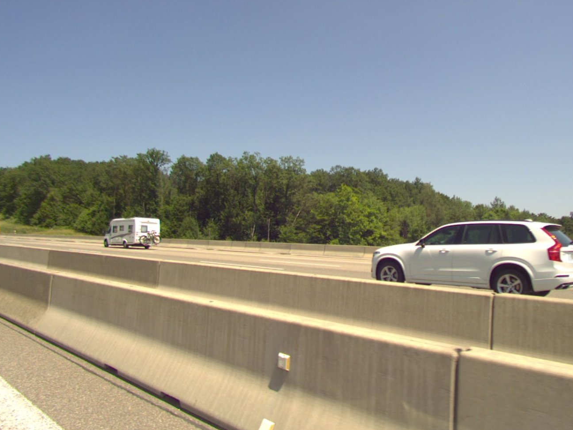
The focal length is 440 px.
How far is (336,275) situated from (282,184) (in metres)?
65.1

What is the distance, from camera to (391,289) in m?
11.1

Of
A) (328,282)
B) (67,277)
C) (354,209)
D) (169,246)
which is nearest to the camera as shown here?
(67,277)

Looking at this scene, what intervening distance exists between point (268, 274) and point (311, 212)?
61919 mm

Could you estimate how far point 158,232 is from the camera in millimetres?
36454

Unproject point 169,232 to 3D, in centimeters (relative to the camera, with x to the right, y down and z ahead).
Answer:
(-949, 141, 3714)

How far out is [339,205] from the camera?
74490 millimetres

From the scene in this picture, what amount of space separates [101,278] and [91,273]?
2.02 ft

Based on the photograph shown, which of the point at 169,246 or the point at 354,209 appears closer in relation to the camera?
the point at 169,246

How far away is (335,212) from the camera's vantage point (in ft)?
252

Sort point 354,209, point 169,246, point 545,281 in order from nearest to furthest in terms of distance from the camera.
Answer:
point 545,281 < point 169,246 < point 354,209

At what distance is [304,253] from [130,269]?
24019mm

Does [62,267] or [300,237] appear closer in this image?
[62,267]

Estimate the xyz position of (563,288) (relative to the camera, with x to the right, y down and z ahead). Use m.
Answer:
(5.30, 1.36, 7.98)

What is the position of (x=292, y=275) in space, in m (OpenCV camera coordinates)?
(0.25, 2.03, 15.13)

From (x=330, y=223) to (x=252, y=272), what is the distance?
6320 cm

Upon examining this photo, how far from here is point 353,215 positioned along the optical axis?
67.3m

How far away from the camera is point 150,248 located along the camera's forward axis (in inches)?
1466

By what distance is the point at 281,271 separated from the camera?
17149 mm

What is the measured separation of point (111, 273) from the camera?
9414 millimetres

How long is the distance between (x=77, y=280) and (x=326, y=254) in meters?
21.8

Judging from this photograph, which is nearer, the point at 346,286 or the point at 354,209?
the point at 346,286

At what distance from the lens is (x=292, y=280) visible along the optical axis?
43.2 ft
